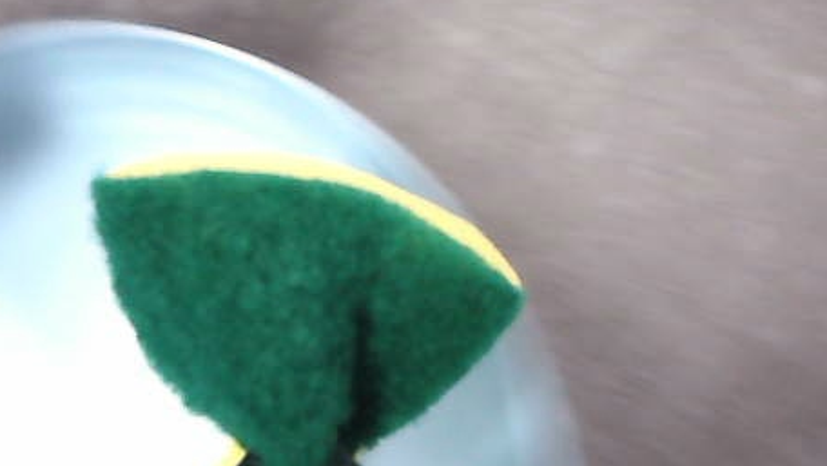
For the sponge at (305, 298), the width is 6 centimetres.
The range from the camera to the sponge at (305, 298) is 12 centimetres.
